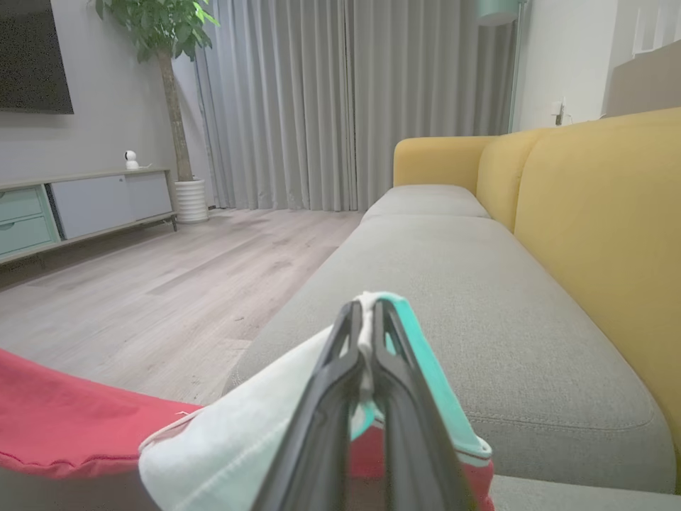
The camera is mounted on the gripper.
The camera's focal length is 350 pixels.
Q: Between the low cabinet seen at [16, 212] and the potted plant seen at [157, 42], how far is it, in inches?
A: Approx. 70.7 in.
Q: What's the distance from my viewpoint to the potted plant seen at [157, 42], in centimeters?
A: Approx. 287.0 cm.
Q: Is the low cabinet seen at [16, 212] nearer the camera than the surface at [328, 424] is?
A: No.
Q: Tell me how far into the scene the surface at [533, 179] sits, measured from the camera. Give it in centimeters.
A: Approx. 109.2 cm.
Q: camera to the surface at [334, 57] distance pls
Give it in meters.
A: Approx. 3.312 m.
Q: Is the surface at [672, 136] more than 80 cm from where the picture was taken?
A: No.
